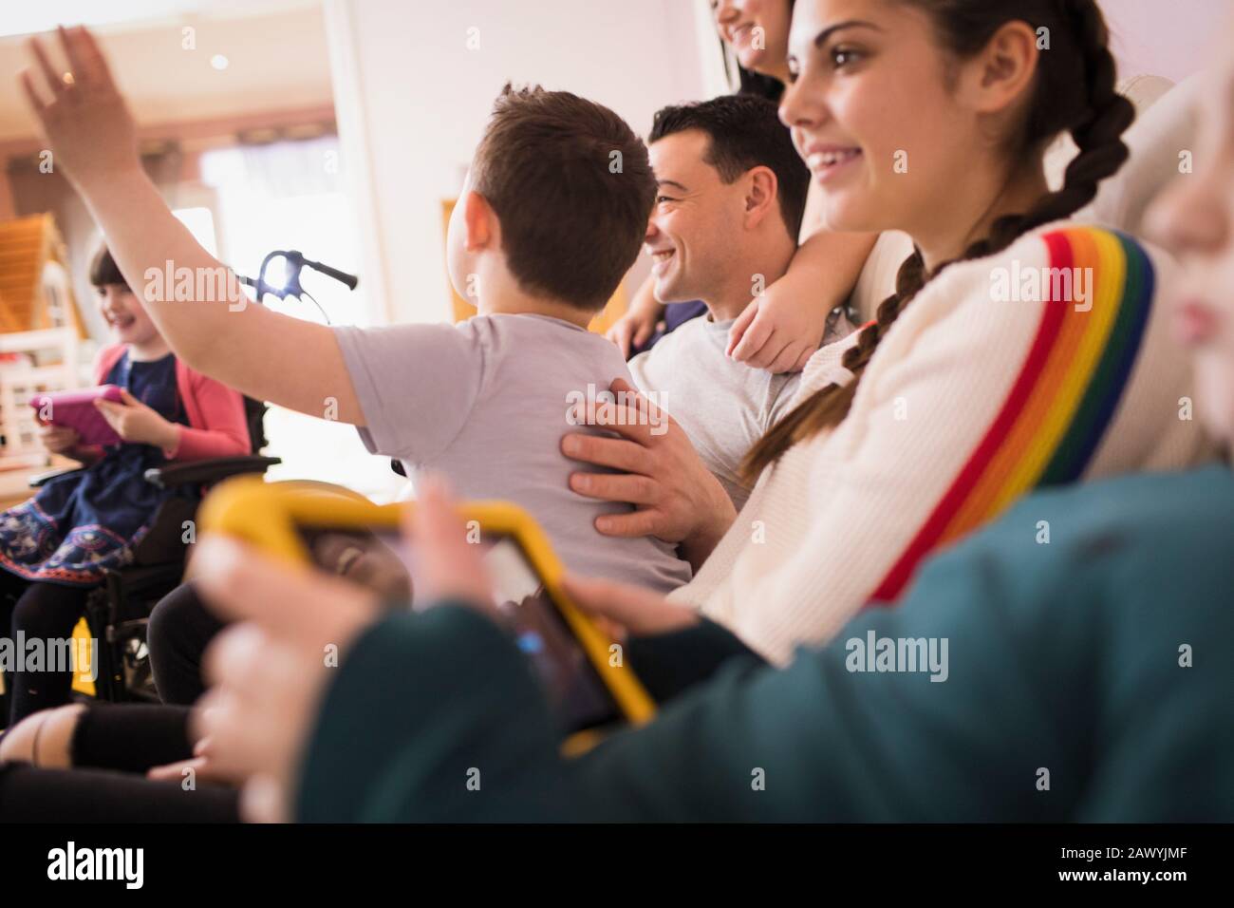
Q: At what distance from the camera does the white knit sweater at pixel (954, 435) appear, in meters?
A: Maybe 1.061 m.
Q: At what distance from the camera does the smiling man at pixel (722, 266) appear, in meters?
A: Maybe 1.975 m.
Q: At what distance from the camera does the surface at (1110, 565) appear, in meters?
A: Maybe 0.878 m.
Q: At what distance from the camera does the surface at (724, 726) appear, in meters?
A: Maybe 0.922 m.
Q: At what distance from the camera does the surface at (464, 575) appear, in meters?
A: Maybe 0.895 m.
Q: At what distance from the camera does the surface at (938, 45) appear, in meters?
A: Maybe 1.254 m.
